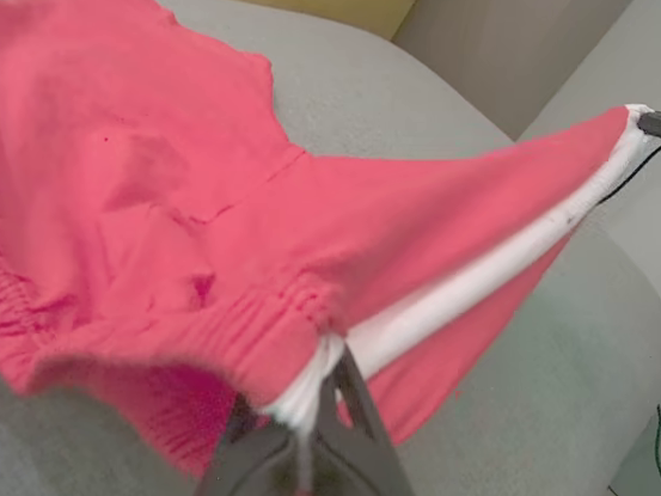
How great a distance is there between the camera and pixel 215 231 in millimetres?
230

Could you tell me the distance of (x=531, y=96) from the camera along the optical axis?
3.284 ft

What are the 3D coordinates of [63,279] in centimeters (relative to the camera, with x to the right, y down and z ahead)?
(-8.1, 0.9, 17.3)

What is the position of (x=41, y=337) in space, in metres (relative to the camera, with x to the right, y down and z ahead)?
(-0.078, 0.024, 0.153)

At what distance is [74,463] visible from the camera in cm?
16.9

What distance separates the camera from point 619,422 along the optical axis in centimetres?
36.5

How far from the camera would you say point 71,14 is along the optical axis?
323 millimetres

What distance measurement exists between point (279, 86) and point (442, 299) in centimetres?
32.4

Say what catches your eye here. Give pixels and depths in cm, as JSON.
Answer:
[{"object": "garment", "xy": [111, 202], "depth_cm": 22.1}]

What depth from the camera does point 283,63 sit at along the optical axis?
465mm

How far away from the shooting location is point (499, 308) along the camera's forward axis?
0.161m

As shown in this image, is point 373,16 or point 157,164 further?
point 373,16

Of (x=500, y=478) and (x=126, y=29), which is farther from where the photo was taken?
(x=126, y=29)

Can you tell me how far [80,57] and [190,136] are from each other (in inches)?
2.60

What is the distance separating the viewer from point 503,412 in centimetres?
30.0

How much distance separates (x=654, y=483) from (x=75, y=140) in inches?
39.69

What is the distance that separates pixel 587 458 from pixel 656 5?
0.925 meters

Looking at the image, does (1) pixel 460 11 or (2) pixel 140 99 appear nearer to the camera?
(2) pixel 140 99
